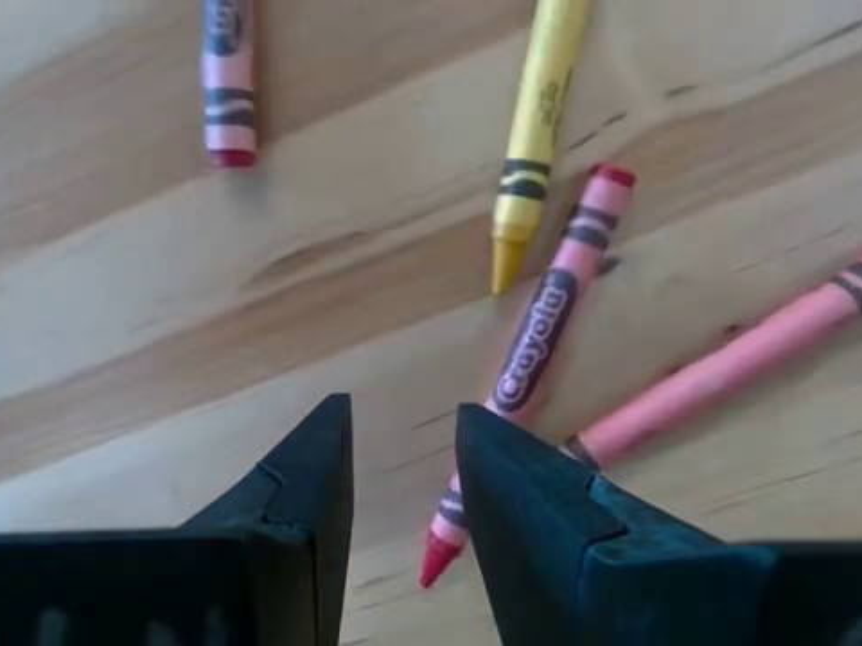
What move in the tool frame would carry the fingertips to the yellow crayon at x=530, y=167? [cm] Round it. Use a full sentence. Using the gripper's own axes, the move from the fingertips to the yellow crayon at x=530, y=167 is 2 centimeters to the right, 5 centimeters up and 1 centimeter forward.
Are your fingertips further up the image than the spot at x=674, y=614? Yes.
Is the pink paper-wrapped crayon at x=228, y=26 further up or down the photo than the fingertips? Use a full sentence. The pink paper-wrapped crayon at x=228, y=26 is further up in the photo.
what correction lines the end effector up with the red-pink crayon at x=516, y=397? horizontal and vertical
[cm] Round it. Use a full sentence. For the TCP to aim directly at the red-pink crayon at x=516, y=397, the required in-plane correction is 2 centimeters to the right and 0 centimeters up.
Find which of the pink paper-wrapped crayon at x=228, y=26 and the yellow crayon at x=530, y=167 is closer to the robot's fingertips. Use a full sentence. Weighing the pink paper-wrapped crayon at x=228, y=26 against the yellow crayon at x=530, y=167, the one closer to the hand is the yellow crayon.
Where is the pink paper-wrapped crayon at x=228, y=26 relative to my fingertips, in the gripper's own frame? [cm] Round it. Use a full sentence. In the end effector's frame, the offset from the fingertips to the pink paper-wrapped crayon at x=228, y=26 is 4 centimeters to the left, 7 centimeters up and 2 centimeters forward.
